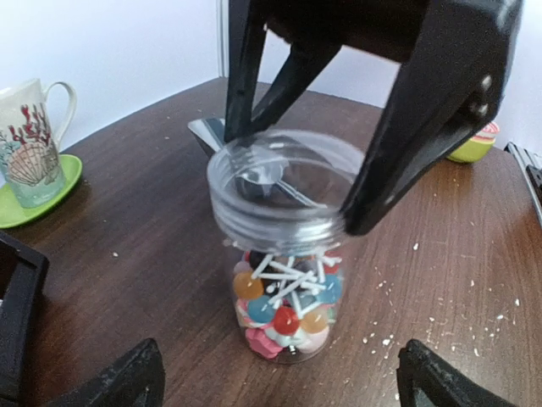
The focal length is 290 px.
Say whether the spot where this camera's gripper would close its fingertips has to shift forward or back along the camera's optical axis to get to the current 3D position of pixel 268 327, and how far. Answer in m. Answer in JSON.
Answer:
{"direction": "forward", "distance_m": 0.049}

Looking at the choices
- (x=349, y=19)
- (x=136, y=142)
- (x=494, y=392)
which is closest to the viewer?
(x=349, y=19)

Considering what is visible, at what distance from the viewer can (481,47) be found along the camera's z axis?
47 millimetres

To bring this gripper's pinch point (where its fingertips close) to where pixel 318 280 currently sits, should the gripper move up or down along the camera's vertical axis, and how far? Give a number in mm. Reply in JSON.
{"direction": "up", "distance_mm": 23}

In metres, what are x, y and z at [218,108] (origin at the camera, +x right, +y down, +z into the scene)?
(-0.108, -0.185, 0.483)

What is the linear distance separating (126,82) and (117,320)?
478mm

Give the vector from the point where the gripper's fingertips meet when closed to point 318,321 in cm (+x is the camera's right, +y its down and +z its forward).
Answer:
(2.0, 0.5, 5.0)

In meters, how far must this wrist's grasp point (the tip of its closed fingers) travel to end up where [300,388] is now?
0.080

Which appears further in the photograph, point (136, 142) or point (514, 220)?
point (136, 142)

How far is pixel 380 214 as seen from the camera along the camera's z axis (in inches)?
3.66

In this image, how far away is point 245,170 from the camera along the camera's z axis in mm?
113

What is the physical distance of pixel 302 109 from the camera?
48.8 cm

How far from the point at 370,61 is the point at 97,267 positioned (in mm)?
605

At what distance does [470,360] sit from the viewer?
0.156m

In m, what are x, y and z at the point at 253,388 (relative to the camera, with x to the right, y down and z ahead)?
(-0.015, 0.107, 0.150)

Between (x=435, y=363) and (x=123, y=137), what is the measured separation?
471mm

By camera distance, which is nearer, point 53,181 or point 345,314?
point 345,314

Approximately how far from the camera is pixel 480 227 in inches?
10.39

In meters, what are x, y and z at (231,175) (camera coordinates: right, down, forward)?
(-0.018, -0.014, 0.108)

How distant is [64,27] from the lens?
30.7cm

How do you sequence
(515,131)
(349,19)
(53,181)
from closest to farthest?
(349,19) < (53,181) < (515,131)

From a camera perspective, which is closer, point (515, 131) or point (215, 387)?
point (215, 387)

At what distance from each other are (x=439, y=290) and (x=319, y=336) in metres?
0.121

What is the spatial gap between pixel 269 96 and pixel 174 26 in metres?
0.562

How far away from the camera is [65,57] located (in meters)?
0.334

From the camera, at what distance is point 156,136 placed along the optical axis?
0.400 meters

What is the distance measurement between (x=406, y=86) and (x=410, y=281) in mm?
189
